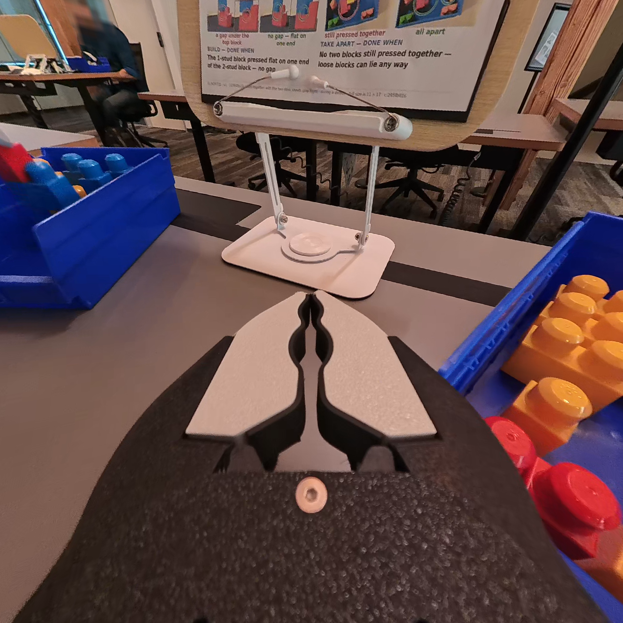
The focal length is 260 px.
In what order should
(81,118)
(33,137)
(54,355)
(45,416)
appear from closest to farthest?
1. (45,416)
2. (54,355)
3. (33,137)
4. (81,118)

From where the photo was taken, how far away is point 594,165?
10.256 feet

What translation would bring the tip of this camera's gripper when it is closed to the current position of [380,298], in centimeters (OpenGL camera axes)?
(8.3, 0.7, -17.1)

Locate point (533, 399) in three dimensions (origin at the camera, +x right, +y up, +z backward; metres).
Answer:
(0.144, -0.057, -0.169)

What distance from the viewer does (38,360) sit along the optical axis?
0.248 meters

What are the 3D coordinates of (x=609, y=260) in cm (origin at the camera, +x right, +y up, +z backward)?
(28.9, 4.9, -25.3)

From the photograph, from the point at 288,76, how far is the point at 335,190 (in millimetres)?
1826

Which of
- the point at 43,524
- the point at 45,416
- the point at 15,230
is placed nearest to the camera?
the point at 43,524

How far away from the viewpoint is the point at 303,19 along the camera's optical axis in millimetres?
237

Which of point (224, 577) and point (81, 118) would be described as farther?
point (81, 118)

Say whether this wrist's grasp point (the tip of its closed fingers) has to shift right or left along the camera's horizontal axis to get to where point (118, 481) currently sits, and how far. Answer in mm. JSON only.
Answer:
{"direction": "left", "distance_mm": 41}

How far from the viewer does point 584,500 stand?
121 mm

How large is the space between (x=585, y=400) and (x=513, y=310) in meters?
0.064

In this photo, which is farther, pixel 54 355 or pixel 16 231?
pixel 16 231

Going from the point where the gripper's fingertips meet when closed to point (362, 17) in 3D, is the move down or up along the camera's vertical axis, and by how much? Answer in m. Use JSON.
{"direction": "up", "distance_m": 0.237}

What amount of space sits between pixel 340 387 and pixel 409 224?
450 millimetres

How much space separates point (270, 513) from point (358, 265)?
0.335 metres

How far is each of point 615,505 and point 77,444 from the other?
32.3 centimetres

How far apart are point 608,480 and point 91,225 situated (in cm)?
49.9

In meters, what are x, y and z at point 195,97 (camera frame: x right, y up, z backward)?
(-0.138, 0.255, -0.311)

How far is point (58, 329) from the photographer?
27.7cm

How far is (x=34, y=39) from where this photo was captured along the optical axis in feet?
6.811

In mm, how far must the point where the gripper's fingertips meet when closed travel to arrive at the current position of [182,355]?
174

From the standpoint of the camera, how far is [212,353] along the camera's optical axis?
0.088 meters

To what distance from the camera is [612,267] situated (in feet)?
0.832

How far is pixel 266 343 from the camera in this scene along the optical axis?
0.301 ft
